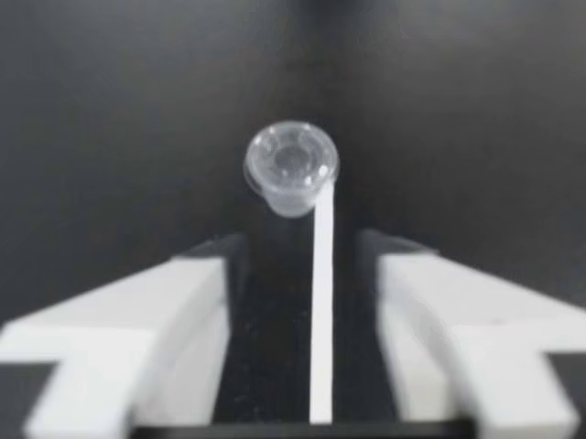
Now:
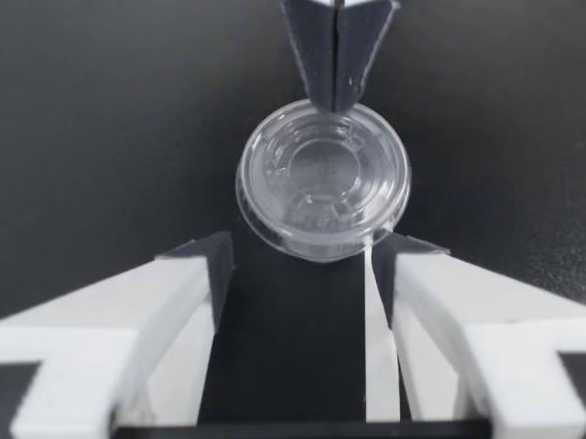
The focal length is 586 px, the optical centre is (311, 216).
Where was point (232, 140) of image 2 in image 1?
[242, 151]
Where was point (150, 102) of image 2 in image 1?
[195, 130]
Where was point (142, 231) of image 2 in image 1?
[191, 198]
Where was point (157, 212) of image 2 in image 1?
[199, 188]
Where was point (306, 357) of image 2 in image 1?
[281, 261]
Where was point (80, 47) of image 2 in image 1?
[153, 99]
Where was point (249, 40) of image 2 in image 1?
[253, 97]
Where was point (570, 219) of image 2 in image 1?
[429, 195]
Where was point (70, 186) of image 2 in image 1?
[149, 173]
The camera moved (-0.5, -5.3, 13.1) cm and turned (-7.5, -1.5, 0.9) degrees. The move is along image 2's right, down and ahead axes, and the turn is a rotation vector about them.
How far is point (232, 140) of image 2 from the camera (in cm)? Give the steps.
In image 1: (242, 151)
Lens distortion: small
Without the rotation = (242, 151) rotated by (7.5, 1.5, -0.9) degrees = (254, 73)
Disparity in y = 73 - 140 = -67 px
Pixels from centre = 73 - 216 = -143 px
Depth = (focal length * move down - pixels from centre * move ahead) / disparity = (586 * (-5.3) - (-143) * 13.1) / (-67) = (-3105.8 - (-1873.3)) / (-67) = -1232.5 / (-67) = 18.4 cm
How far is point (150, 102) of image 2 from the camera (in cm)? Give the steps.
In image 1: (195, 130)
Lens distortion: small
Without the rotation = (195, 130) rotated by (7.5, 1.5, -0.9) degrees = (206, 52)
Disparity in x = 206 - 150 = 56 px
Pixels from centre = 206 - 311 = -105 px
Depth = (focal length * move right - pixels from centre * move ahead) / disparity = (586 * (-0.5) - (-105) * 13.1) / 56 = (-293 - (-1375.5)) / 56 = 1082.5 / 56 = 19.3 cm
